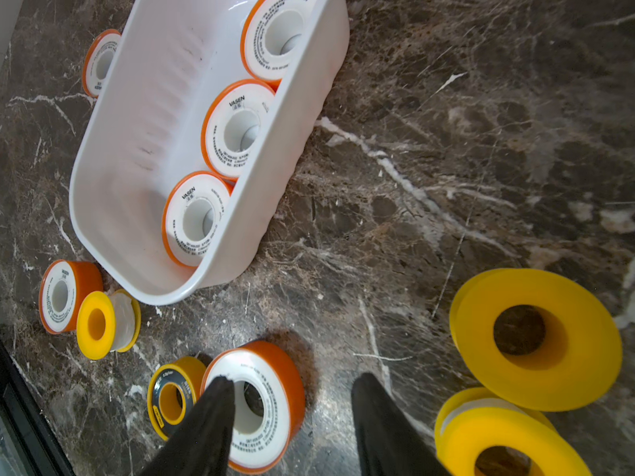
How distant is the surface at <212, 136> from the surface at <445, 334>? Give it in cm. Around 20.5 centimeters.
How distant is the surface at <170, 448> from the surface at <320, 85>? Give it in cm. Around 18.5 centimeters.
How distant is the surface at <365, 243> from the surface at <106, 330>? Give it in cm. Around 23.8 centimeters.
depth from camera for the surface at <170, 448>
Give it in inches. Approximately 2.4 inches.
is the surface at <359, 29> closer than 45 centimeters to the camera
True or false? True
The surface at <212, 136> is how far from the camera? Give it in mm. Close to 203 millimeters.
